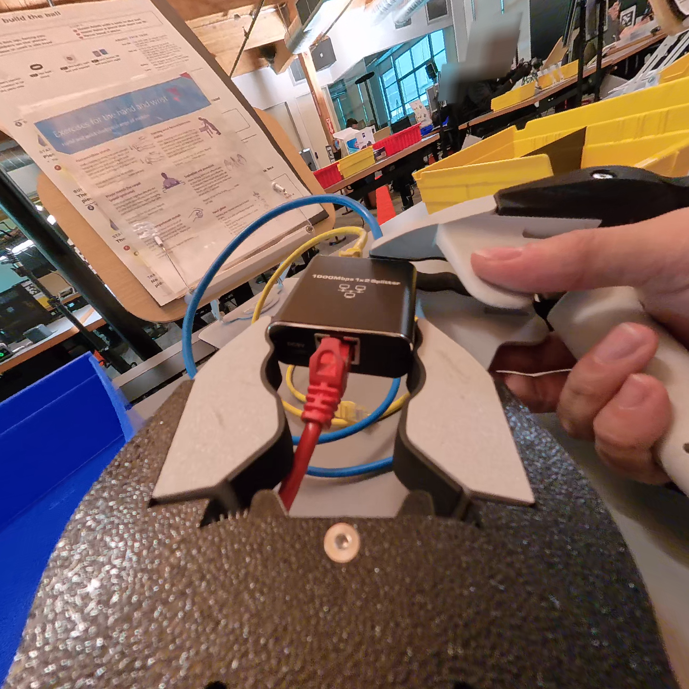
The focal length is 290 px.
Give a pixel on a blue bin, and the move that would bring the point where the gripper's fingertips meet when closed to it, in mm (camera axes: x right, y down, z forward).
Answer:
(56,447), offset (-314, 123, 172)

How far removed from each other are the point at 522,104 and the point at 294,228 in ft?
9.969

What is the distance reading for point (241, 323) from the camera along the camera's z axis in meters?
0.521

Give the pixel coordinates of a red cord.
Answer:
(324, 388)

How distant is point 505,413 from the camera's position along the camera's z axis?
79 millimetres

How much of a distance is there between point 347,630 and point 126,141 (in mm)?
549

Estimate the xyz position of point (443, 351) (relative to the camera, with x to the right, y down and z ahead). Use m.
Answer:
(0.035, 0.003, 0.102)

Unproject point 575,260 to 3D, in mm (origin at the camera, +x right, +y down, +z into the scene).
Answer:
(75, -27, 94)

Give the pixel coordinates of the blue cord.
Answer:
[215,268]

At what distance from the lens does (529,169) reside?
0.309m

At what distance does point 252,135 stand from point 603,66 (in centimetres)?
359.1

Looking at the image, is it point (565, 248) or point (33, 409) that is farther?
point (33, 409)

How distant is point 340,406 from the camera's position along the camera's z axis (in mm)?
247

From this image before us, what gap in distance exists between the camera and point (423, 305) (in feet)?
0.519

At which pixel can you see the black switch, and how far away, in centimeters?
(350, 298), 11.8 centimeters

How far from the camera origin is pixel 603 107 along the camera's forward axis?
0.391m

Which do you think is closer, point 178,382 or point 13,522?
point 13,522

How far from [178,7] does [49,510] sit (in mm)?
6176

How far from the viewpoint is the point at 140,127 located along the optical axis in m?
0.395

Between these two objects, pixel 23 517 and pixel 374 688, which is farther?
pixel 23 517

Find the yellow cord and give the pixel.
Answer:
[283,268]

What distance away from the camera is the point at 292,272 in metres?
1.383
